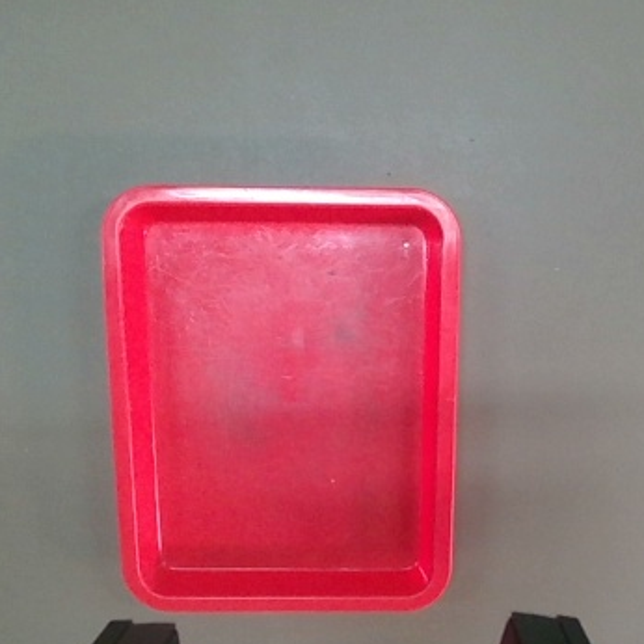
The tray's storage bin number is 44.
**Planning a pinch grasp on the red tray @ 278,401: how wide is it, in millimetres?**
264

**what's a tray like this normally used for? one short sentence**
It's normally used for holding or carrying small items.

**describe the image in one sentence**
An empty red tray with rounded corners sits on a plain grey surface, with two dark gripper tips at the bottom edge.

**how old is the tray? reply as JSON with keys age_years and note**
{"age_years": null, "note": "can't tell the tray's age from a photo"}

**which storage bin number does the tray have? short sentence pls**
The tray's storage bin number is 44.

